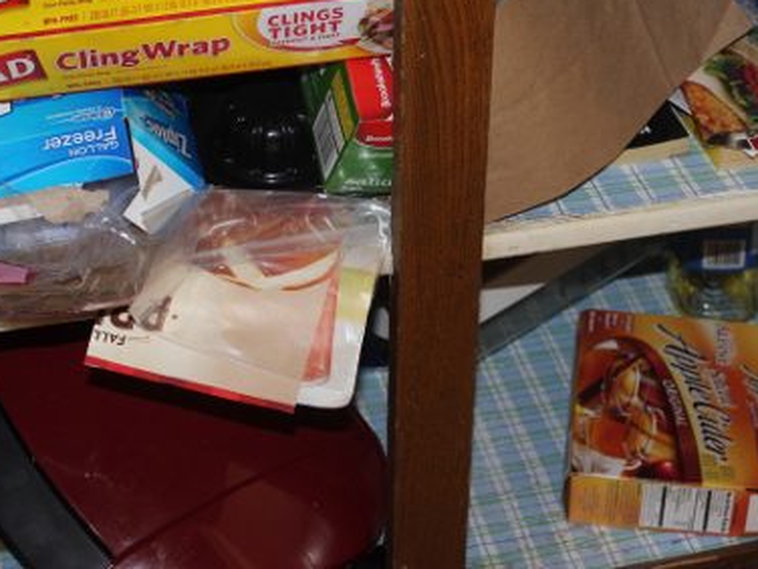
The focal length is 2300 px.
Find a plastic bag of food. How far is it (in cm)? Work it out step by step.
Pixel: (259, 297)
Edges: (93, 364), (388, 241)
Apparent size = √((388 − 93)² + (364 − 241)²) = 320 px
Actual size ≈ 19.2 cm
Distance = focal length × actual size ÷ apparent size = 2300 × 19.2 ÷ 320 = 138.0 cm
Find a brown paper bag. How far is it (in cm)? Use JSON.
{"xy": [601, 39], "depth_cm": 143.3}
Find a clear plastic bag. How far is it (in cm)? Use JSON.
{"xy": [3, 251], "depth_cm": 138.5}
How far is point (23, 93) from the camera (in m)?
1.37
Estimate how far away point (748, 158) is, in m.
1.49
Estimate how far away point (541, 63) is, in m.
1.42
